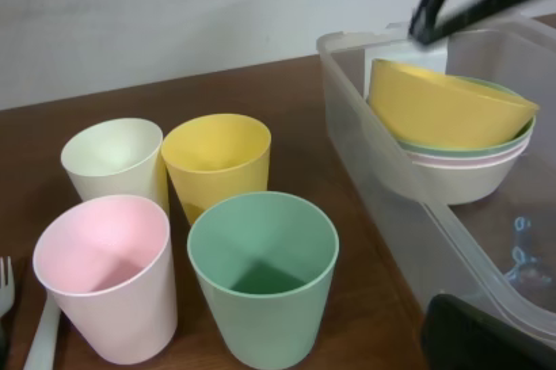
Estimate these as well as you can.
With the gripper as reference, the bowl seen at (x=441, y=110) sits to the right.
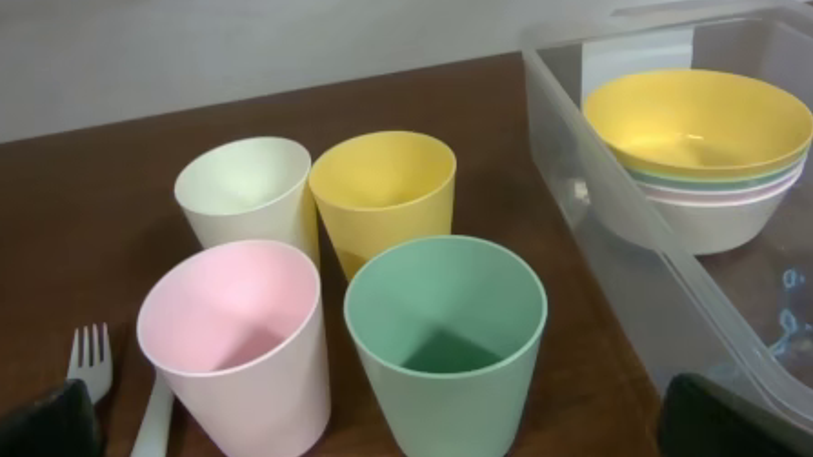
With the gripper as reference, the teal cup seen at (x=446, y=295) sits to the right.
